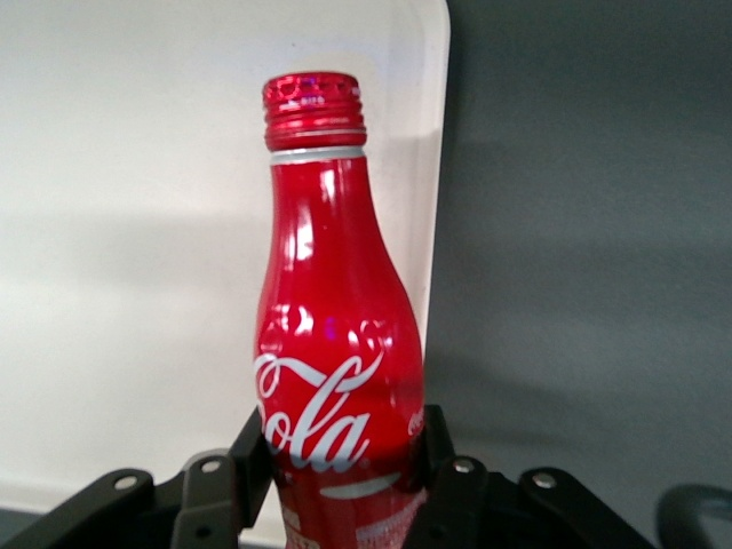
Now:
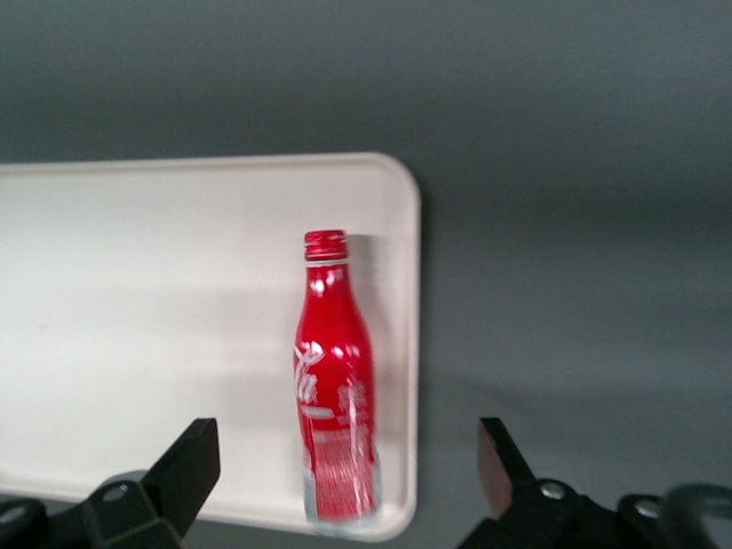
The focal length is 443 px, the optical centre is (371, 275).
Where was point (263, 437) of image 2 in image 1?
[196, 414]
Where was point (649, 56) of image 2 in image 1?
out of view
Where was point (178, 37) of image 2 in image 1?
out of view
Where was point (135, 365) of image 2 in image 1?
out of view
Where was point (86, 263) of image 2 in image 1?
out of view
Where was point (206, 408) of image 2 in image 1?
[106, 367]
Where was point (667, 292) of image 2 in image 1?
out of view
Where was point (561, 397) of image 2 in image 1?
[667, 372]
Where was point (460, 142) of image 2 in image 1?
out of view
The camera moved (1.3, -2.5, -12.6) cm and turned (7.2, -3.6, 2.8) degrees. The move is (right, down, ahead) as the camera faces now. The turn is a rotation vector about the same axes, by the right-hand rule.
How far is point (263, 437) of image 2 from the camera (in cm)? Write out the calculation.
Match in image 1: (196, 414)
Lens distortion: small
Without the rotation = (196, 414) rotated by (-7.2, 3.6, -2.8) degrees = (228, 482)
Shift in y = 482 - 437 = 45 px
Pixels from centre = 482 - 275 = 207 px
Depth = (focal length * move down - pixels from centre * move ahead) / shift = (443 * (-2.5) - 207 * (-12.6)) / 45 = (-1107.5 - (-2608.2)) / 45 = 1500.7 / 45 = 33.3 cm
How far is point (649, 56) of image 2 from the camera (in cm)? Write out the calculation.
Match in image 1: out of view, so can't triangulate
Depth by eye ~ 28.6 cm
